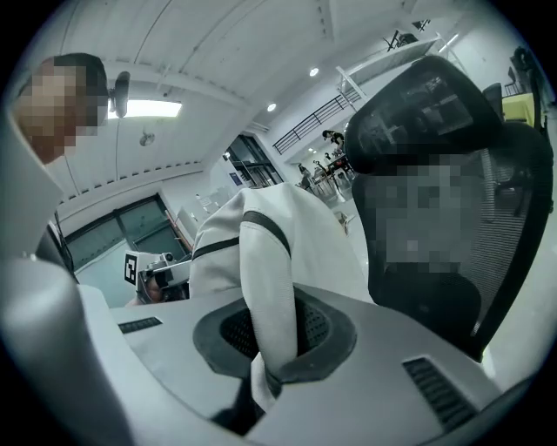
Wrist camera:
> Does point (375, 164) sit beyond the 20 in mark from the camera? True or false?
False.
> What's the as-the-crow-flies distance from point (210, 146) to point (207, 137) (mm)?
380 mm.
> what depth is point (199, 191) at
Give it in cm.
278.5 cm.
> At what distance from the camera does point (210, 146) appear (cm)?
266.1 cm.
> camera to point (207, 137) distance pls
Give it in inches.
90.6 in.
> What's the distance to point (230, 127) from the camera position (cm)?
234.1 cm.
